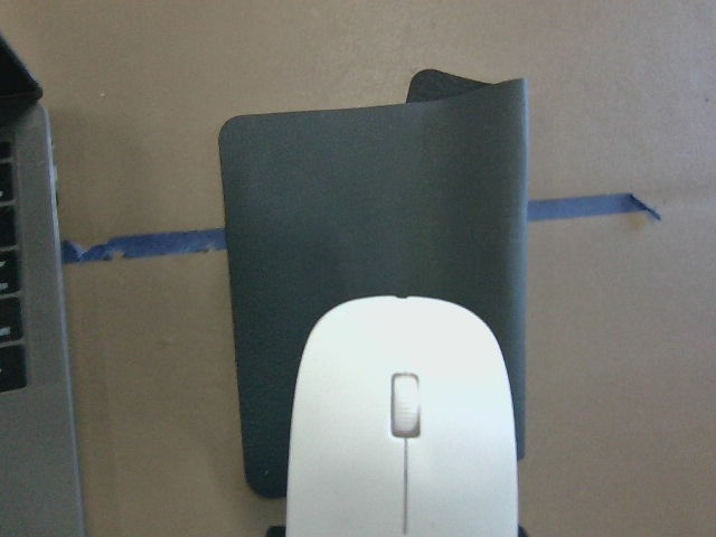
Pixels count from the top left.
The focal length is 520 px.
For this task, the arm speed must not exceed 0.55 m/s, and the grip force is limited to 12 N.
Does the point at column 472, row 182 appear closer to the camera than the mouse at column 403, row 437 in this picture? (yes/no)

No.

Depth reading at the point at column 388, row 236? (in inches)

9.3in.

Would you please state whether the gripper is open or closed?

The state of the gripper cannot be determined, as its fingers are not clearly visible.

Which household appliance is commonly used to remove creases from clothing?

An iron

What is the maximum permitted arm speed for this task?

The maximum permitted arm speed is 0.55 m/s.

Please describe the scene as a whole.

A white computer mouse with a scroll wheel appears at the bottom of the view, in front of a dark mat whose right side is folded under. The mat lies on a tan surface crossed by a strip of blue tape. Part of a grey laptop with black keys is visible at the left edge.

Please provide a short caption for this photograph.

White mouse over a folded dark mat

Find the depth of the mat at column 358, row 214. (in inches)

9.3in.

